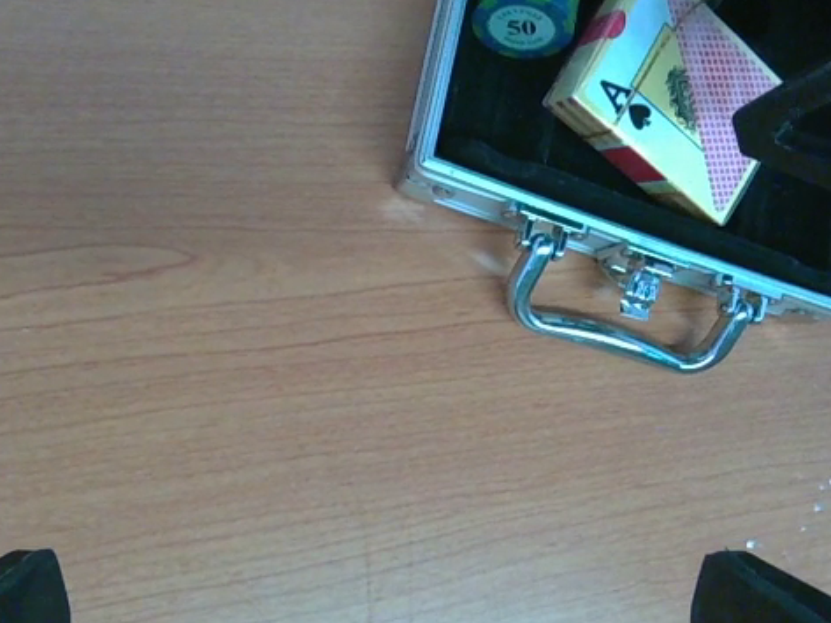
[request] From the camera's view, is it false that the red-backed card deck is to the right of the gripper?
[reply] no
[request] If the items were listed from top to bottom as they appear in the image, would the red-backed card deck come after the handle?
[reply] no
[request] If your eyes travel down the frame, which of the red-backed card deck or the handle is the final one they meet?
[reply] the handle
